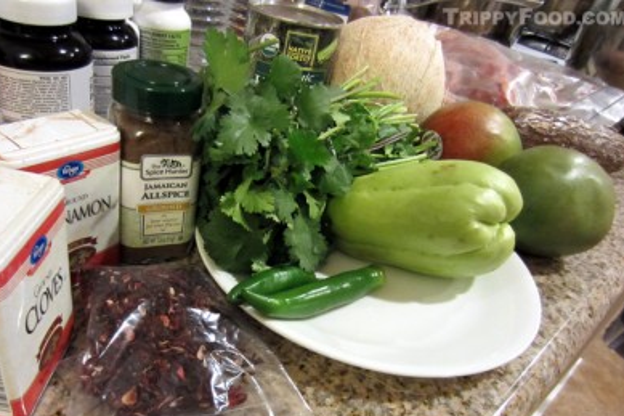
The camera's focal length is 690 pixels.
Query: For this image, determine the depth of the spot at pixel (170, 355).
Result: 35.8 cm
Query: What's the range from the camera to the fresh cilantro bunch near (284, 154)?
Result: 42.4 cm
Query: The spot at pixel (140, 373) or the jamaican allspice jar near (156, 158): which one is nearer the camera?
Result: the spot at pixel (140, 373)
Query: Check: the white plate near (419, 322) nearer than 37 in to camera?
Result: yes
